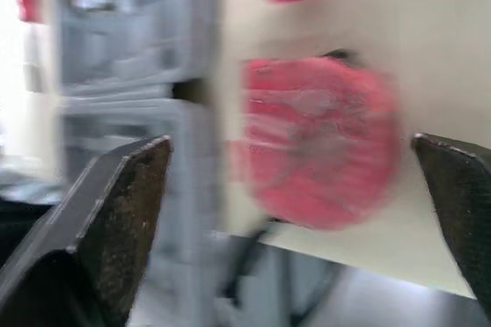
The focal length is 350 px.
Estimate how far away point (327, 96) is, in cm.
9.9
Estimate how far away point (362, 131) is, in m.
0.097
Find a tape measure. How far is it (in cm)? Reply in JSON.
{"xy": [316, 139], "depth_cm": 10.3}
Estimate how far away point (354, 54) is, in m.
0.114
